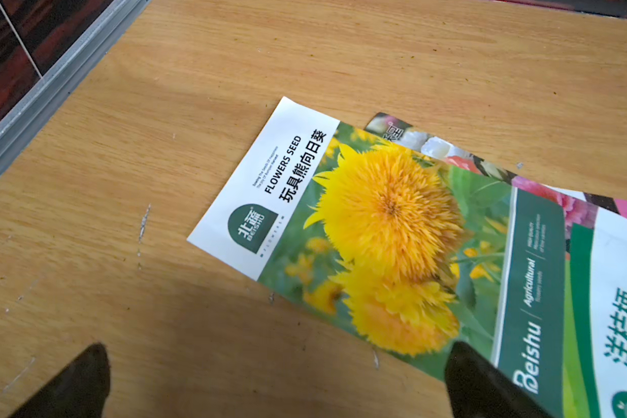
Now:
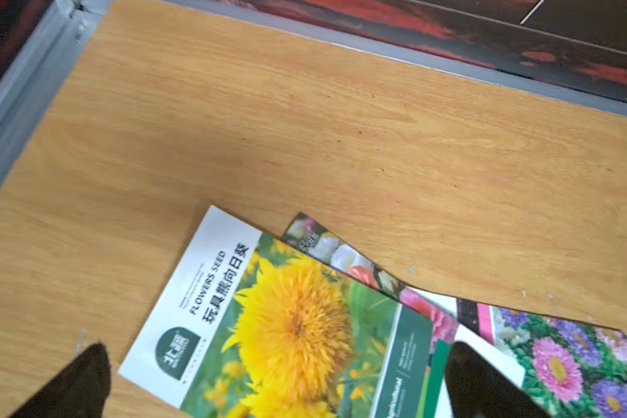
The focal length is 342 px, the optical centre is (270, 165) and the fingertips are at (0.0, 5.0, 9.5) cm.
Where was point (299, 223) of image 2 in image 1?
[379, 120]
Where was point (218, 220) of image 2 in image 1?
[290, 110]
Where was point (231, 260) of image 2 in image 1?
[308, 145]
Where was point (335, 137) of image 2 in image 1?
[408, 54]
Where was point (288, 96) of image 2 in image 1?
[353, 24]
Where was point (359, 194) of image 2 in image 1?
[443, 99]
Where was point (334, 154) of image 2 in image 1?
[409, 67]
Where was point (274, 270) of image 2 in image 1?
[357, 155]
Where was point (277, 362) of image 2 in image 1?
[370, 240]
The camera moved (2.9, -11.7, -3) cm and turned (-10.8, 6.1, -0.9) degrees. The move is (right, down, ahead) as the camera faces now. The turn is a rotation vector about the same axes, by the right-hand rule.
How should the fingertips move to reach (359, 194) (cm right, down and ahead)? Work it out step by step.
In image 1: (443, 99)
Lens distortion: small
With the camera's turn undone = (443, 99) rotated by (10.8, -6.1, 0.9) degrees = (409, 36)
Disparity in y = 36 - 194 = -158 px
Pixels from centre = 36 - 165 = -129 px
Depth = (focal length * move down - pixels from centre * move ahead) / disparity = (342 * (-11.7) - (-129) * (-3)) / (-158) = (-4001.4 - 387) / (-158) = -4388.4 / (-158) = 27.8 cm
Right of the camera ~ 7.2 cm
Down from the camera ~ 2.2 cm
Offset = (right, down, depth) - fingertips = (7.2, 2.2, 27.8) - (0.0, 5.0, 9.5) = (7.2, -2.8, 18.3) cm
Would closing now pinch that exact spot? no
